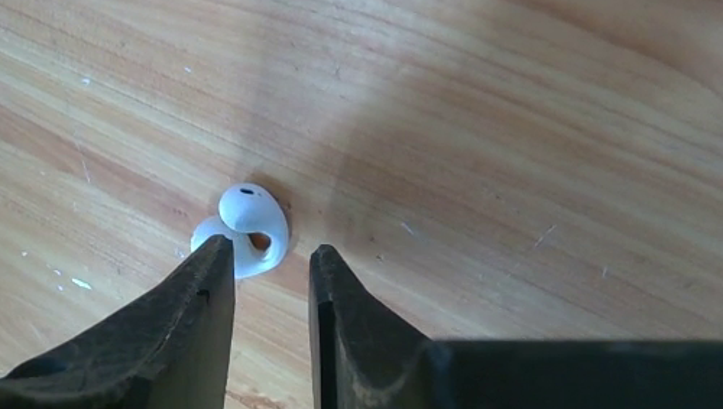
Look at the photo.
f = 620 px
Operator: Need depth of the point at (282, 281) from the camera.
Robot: 17.2 centimetres
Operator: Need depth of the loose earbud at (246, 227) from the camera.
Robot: 15.6 centimetres
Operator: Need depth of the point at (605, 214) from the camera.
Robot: 12.8 centimetres
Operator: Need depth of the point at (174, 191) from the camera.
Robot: 17.0 centimetres
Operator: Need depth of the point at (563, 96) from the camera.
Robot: 11.9 centimetres
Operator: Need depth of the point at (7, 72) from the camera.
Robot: 17.1 centimetres
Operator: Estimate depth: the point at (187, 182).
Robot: 16.6 centimetres
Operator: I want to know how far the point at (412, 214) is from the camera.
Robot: 14.5 centimetres
